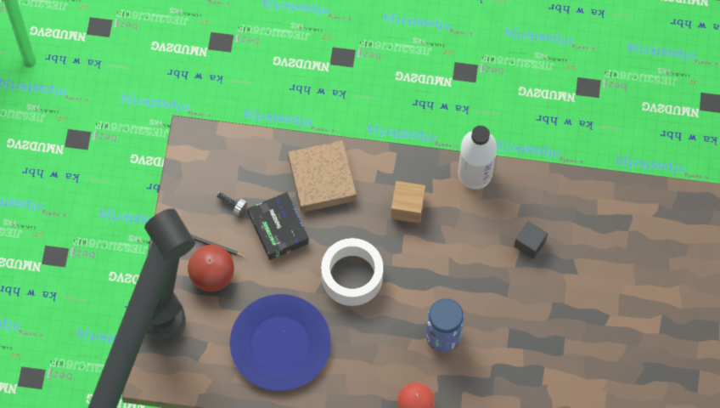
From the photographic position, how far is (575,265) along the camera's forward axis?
12.416 feet

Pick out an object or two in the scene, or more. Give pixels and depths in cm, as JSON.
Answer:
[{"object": "plate", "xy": [280, 342], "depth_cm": 372.9}, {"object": "jar", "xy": [444, 325], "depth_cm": 362.5}]

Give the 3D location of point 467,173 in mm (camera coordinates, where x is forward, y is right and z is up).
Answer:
(3781, 181, 51)

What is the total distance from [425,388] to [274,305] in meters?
0.295

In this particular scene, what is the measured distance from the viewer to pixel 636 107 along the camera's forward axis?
4844 millimetres

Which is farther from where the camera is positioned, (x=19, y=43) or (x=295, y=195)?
(x=19, y=43)

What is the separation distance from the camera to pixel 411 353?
372.7cm

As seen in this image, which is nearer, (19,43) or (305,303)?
(305,303)

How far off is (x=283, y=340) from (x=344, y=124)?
117.0cm

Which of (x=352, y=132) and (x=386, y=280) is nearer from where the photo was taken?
(x=386, y=280)

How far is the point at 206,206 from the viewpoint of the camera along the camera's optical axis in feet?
12.533

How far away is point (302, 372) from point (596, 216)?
1.870 ft

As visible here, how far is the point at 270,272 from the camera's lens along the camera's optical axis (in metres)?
3.777

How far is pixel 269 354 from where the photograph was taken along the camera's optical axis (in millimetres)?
3722

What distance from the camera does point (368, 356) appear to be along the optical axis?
146.65 inches

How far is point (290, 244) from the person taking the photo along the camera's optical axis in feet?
12.354

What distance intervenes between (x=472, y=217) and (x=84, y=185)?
123.4 centimetres

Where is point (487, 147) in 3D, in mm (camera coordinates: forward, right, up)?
(3704, 211, 93)
